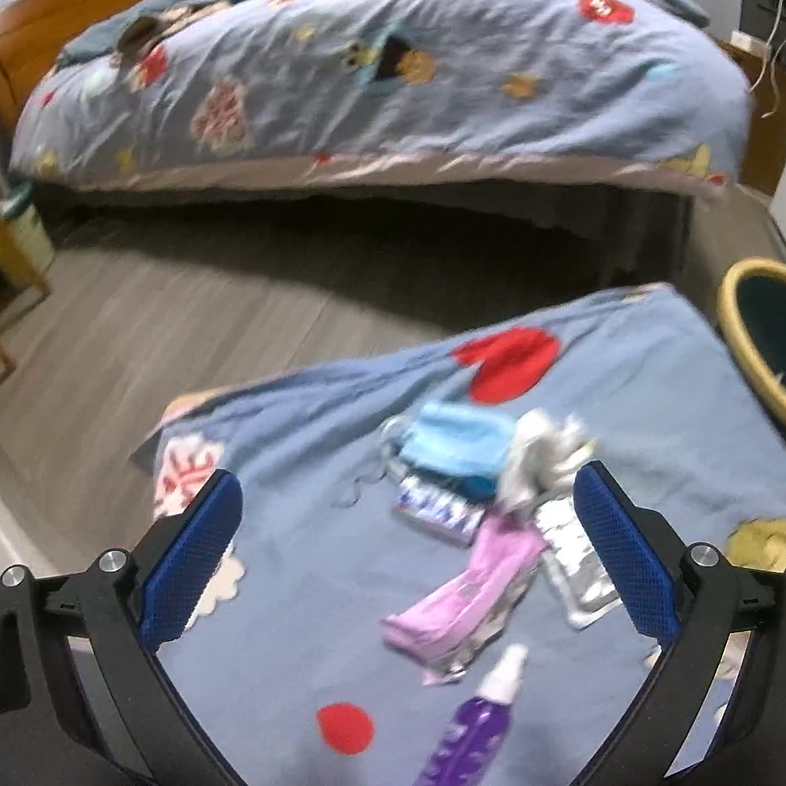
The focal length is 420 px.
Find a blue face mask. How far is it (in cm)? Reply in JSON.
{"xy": [452, 440], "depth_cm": 26.6}
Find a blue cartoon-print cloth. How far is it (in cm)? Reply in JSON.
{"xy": [639, 368], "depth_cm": 31.7}
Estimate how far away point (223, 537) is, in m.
0.093
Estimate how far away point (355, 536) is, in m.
0.253
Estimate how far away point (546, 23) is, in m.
0.378
